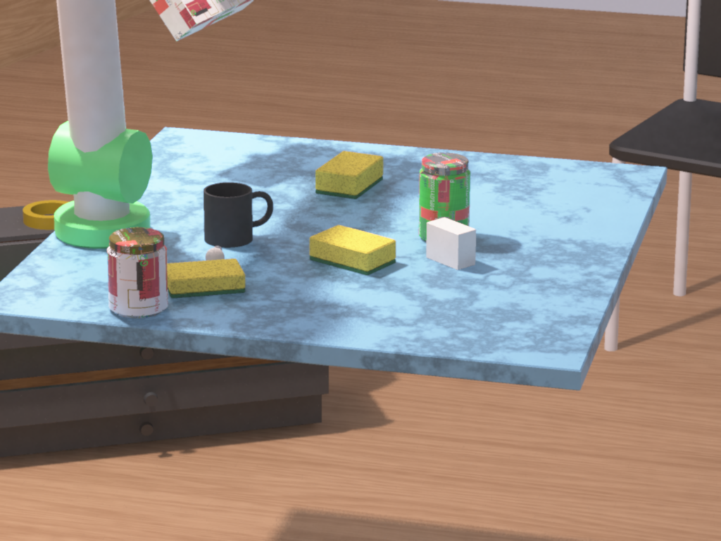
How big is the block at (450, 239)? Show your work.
True size ≈ 6.8 cm
Edge pixels: (450, 266), (451, 220)
Size in pixels = √((451 - 450)² + (266 - 220)²) = 46 px
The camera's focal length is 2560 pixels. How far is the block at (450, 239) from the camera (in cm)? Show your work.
Depth = focal length · true size / size in pixels = 2560 · 6.8 / 46 = 378.4 cm
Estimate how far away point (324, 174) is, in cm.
403.1
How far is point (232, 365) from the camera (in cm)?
512.8
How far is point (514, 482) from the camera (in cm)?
486.3
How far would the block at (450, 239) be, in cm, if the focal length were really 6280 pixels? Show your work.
Depth = focal length · true size / size in pixels = 6280 · 6.8 / 46 = 928.3 cm
